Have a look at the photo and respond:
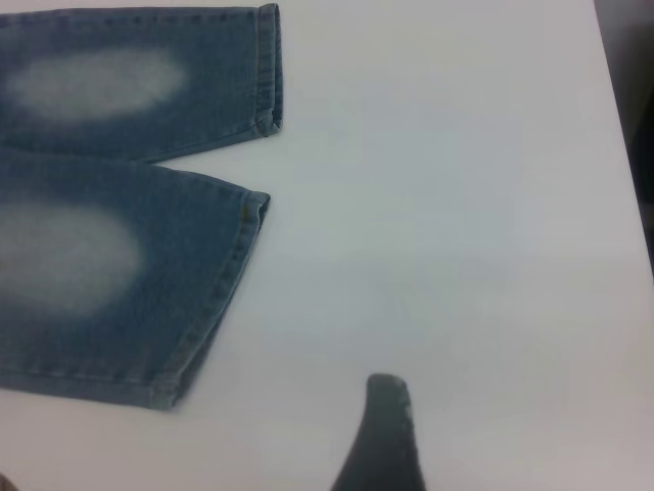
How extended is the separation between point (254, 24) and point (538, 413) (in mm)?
439

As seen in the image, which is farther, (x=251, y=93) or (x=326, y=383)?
(x=251, y=93)

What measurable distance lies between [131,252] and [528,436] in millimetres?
318

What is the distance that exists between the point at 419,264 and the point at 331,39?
26.1 centimetres

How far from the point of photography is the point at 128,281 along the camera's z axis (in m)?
0.476

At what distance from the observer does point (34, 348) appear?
45.2 centimetres

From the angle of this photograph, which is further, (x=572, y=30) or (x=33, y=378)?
(x=572, y=30)

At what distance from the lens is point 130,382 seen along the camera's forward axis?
1.417 feet

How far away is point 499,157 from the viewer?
0.509 m

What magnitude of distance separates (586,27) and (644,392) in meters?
0.349

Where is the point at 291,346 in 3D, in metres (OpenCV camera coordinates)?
(-0.021, 0.067, 0.437)

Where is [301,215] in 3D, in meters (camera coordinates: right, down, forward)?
(-0.015, -0.028, 0.495)

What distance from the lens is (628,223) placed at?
46.7 cm

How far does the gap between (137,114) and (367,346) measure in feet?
0.995

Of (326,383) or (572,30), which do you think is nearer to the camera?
(326,383)

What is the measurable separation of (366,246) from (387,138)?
0.356ft

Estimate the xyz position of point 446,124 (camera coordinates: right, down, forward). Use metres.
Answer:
(0.106, -0.108, 0.532)

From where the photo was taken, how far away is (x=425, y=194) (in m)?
0.495

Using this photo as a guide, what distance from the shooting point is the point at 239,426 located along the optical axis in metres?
0.410

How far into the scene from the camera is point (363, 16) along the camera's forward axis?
61.3 cm

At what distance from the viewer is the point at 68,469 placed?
0.404 m
